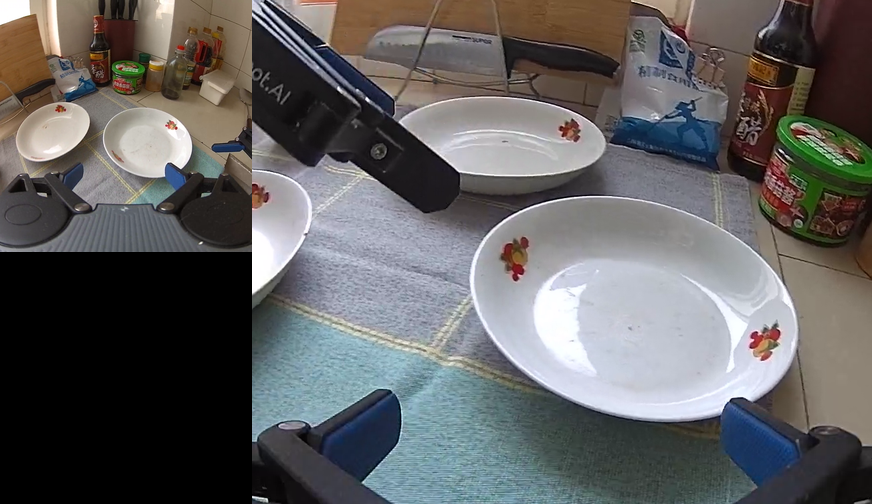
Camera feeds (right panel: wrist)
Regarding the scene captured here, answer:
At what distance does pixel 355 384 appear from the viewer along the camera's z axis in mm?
226

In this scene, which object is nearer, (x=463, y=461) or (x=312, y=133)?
(x=312, y=133)

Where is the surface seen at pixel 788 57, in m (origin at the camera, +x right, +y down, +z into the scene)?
(0.213, -0.186, 0.411)

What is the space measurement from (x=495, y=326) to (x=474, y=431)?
0.052 m

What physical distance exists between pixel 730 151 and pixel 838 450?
0.459m

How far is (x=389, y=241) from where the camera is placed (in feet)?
1.067

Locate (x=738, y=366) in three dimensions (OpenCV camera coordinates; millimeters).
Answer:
(93, 60, 249)

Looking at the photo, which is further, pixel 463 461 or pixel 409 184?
pixel 463 461

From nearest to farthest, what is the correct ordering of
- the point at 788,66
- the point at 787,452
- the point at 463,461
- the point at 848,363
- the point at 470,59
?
the point at 787,452 → the point at 463,461 → the point at 848,363 → the point at 788,66 → the point at 470,59

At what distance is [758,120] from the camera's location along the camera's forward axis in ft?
1.475

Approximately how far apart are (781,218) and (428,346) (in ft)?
1.009

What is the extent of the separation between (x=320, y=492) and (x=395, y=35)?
0.563 meters

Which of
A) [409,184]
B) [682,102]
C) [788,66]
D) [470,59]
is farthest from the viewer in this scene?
[470,59]

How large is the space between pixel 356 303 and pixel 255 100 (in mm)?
189

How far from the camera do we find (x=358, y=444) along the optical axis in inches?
4.03

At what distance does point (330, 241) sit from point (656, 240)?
0.223 meters

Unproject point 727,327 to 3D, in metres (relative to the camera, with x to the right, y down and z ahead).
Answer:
(0.097, 0.044, 0.279)

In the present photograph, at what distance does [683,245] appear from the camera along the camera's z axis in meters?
0.323

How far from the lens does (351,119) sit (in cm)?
12.3

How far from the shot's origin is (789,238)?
15.54 inches

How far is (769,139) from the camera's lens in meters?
0.452

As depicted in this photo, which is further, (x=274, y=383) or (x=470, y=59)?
(x=470, y=59)

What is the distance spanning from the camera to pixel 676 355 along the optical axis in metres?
0.260
